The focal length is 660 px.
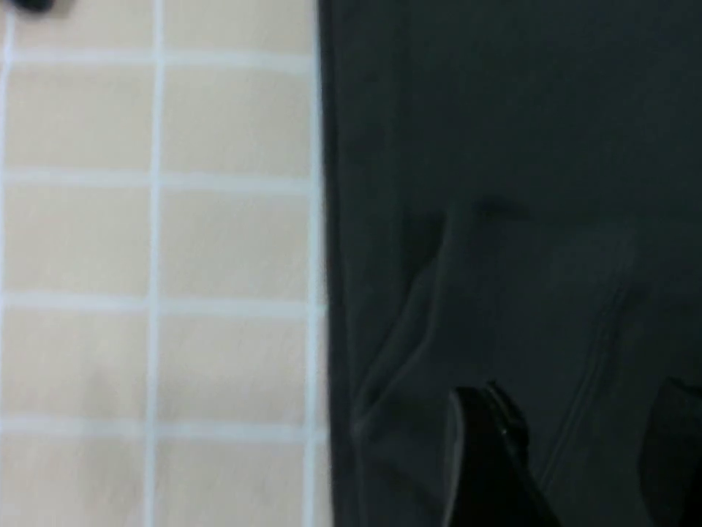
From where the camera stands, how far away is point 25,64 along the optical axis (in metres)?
0.20

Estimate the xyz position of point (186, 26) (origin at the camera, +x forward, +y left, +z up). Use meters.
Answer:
(0.200, 0.050, 0.072)

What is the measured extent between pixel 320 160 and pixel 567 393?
9.9 cm

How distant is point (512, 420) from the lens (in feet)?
0.64

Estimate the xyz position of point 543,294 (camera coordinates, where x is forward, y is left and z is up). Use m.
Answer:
(0.196, -0.056, -0.009)

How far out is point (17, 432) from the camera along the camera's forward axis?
194 mm

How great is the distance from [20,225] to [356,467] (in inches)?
4.91

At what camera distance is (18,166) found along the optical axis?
0.645ft

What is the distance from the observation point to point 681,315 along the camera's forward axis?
0.20 meters

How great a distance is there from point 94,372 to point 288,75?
10.7 centimetres

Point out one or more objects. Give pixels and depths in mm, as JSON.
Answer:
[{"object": "dark cloth", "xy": [545, 184], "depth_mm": 198}]

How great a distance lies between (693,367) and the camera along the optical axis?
195 mm

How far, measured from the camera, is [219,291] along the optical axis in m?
0.20

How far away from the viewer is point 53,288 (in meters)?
0.20
